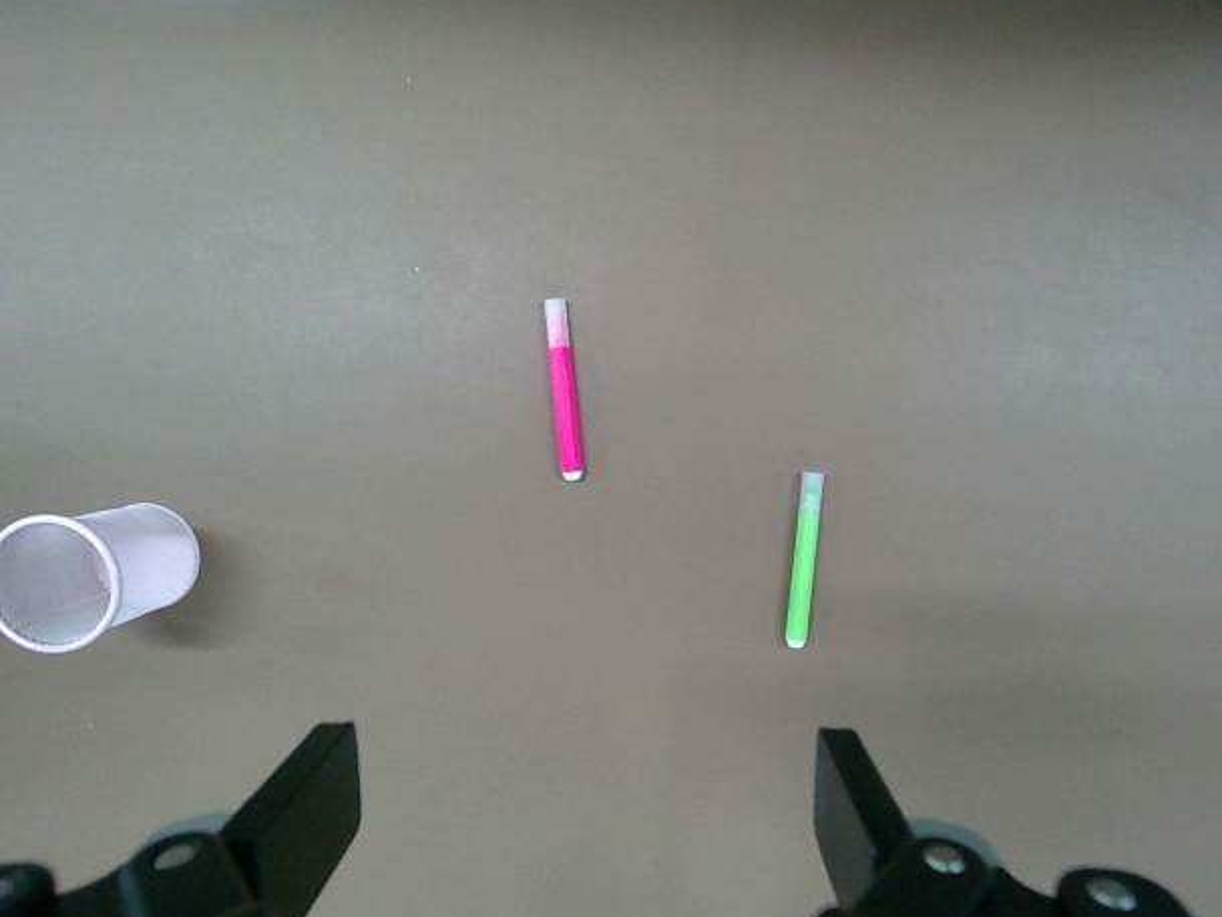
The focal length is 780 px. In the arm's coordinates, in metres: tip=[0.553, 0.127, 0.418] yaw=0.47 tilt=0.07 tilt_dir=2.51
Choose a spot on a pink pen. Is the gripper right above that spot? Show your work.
Pink pen: pixel (555, 308)
Spot straight below the gripper: (646, 513)
Offset right in the picture: about -0.064 m
Offset up in the picture: about 0.152 m
Picture right, in the arm's axes = (cos(yaw), sin(yaw)) = (cos(0.47), sin(0.47)) = (0.892, 0.453)
Picture up, in the arm's axes = (-sin(yaw), cos(yaw)) = (-0.453, 0.892)
Move = offset right * picture right + offset up * picture up = -0.064 * (0.892, 0.453) + 0.152 * (-0.453, 0.892) = (-0.126, 0.107) m
Goal = tip + move = (0.553, 0.127) + (-0.126, 0.107) = (0.427, 0.234) m
Distance to move = sqrt((-0.126)^2 + 0.107^2) = 0.165 m
Lined up (within 0.02 m)? 0.165 >= 0.02, so no
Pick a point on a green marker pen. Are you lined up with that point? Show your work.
Green marker pen: pixel (810, 485)
Spot straight below the gripper: (646, 513)
Offset right in the picture: about 0.121 m
Offset up in the picture: about 0.020 m
Picture right, in the arm's axes = (cos(yaw), sin(yaw)) = (cos(0.47), sin(0.47)) = (0.892, 0.453)
Picture up, in the arm's axes = (-sin(yaw), cos(yaw)) = (-0.453, 0.892)
Move = offset right * picture right + offset up * picture up = 0.121 * (0.892, 0.453) + 0.020 * (-0.453, 0.892) = (0.099, 0.073) m
Goal = tip + move = (0.553, 0.127) + (0.099, 0.073) = (0.652, 0.200) m
Distance to move = sqrt(0.099^2 + 0.073^2) = 0.123 m
Lined up (within 0.02 m)? 0.123 >= 0.02, so no
